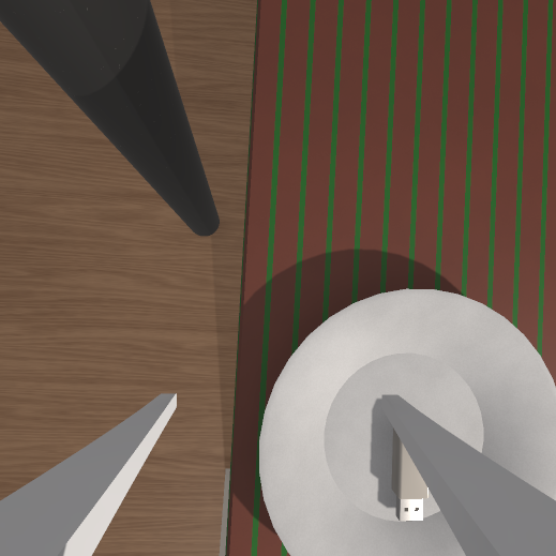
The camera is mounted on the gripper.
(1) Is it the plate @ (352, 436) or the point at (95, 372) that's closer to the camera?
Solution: plate @ (352, 436)
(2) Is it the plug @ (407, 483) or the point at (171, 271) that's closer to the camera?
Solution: plug @ (407, 483)
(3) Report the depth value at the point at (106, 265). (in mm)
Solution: 1046
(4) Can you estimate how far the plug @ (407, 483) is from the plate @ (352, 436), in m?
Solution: 0.032
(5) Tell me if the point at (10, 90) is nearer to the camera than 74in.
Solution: yes
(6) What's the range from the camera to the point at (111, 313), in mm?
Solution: 1046
